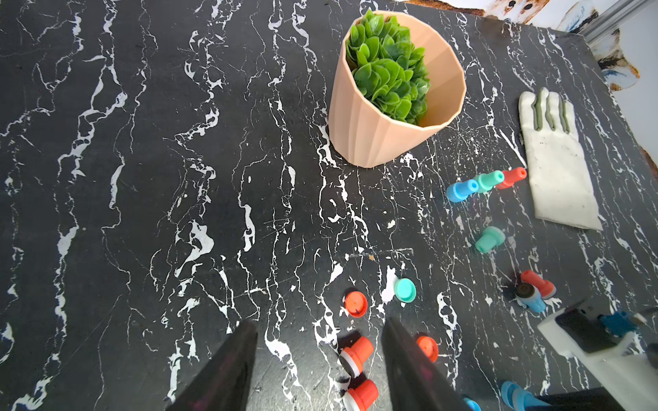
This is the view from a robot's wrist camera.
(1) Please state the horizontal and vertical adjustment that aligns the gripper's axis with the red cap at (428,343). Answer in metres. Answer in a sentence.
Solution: The alignment correction needed for the red cap at (428,343) in gripper coordinates is 0.128 metres right and 0.180 metres down.
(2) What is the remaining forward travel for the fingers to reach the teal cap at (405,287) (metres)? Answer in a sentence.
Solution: The teal cap at (405,287) lies ahead of the gripper tips, along the gripper axis, by 0.147 metres.
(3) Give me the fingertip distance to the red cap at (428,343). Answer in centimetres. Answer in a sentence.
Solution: The gap from the gripper tips to the red cap at (428,343) is around 24.8 centimetres.
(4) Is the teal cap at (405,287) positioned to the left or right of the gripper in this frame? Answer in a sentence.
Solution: With the gripper as reference, the teal cap at (405,287) sits to the right.
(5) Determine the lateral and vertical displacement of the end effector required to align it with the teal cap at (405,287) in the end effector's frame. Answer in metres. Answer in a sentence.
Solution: The alignment correction needed for the teal cap at (405,287) in the tool frame is 0.104 metres right and 0.132 metres down.
